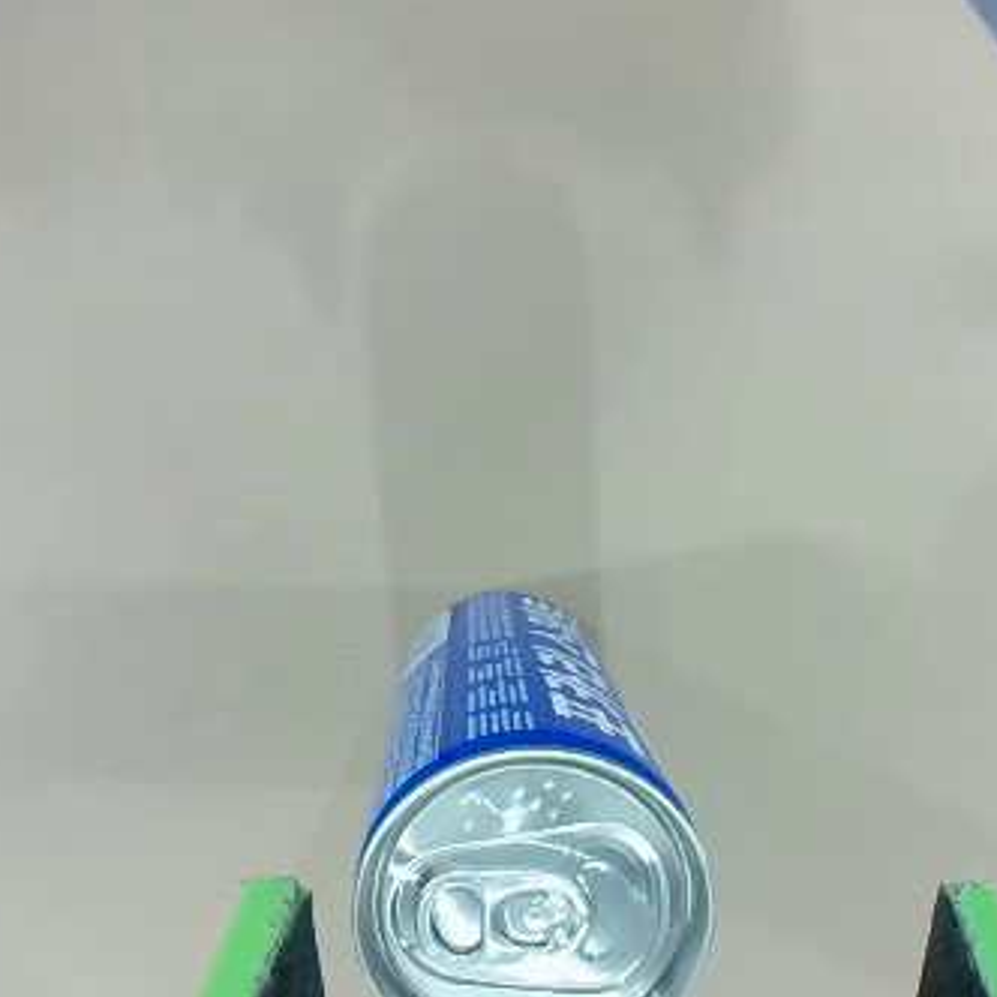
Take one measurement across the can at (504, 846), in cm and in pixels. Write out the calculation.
Real size ~ 5.1 cm
Endpoints: (356, 933), (654, 760)
Apparent size = sqrt((654 - 356)**2 + (933 - 760)**2) = 345 px
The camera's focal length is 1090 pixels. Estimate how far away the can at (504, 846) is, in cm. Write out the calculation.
Depth = focal length * real size / apparent size = 1090 * 5.1 / 345 = 16.1 cm
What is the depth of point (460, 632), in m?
0.23
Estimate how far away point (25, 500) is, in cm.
25.0
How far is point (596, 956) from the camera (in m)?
0.16
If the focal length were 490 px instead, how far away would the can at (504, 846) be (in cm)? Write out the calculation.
Depth = focal length * real size / apparent size = 490 * 5.1 / 345 = 7.2 cm
